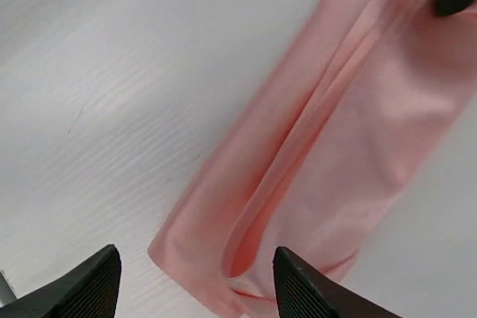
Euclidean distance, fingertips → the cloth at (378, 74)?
5.8 inches.
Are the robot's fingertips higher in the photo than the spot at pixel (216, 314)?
Yes.
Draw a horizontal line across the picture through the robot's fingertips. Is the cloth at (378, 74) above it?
Yes.
